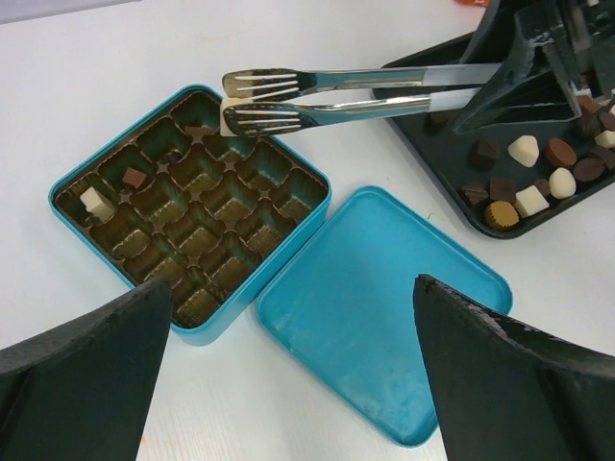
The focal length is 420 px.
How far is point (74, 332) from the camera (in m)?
0.093
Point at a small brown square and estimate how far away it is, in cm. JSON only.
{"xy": [135, 177], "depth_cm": 37.5}
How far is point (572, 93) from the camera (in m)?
0.243
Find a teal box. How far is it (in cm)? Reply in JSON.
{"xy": [123, 137], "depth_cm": 37.2}
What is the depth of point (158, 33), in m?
0.504
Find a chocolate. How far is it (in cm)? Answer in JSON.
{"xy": [559, 155], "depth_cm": 44.9}
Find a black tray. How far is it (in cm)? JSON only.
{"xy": [454, 166], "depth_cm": 45.2}
